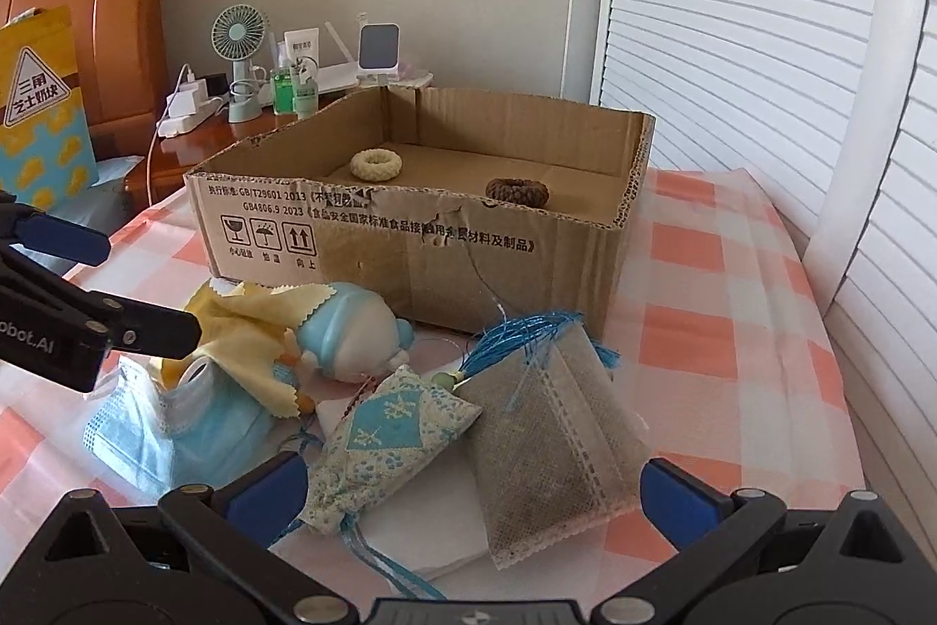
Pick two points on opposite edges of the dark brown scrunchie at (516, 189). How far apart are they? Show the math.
Physical size ~ 4.4 cm
Edge pixels: (487, 184), (549, 198)
Size in the image = sqrt((549 - 487)**2 + (198 - 184)**2) = 64 px
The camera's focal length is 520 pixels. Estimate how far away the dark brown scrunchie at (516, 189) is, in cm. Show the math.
Depth = focal length * physical size / size in the image = 520 * 4.4 / 64 = 35.8 cm
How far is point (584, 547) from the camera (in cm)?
18.1
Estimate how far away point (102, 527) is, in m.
0.066
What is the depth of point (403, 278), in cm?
25.9
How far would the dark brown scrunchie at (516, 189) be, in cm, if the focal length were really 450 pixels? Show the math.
Depth = focal length * physical size / size in the image = 450 * 4.4 / 64 = 30.9 cm
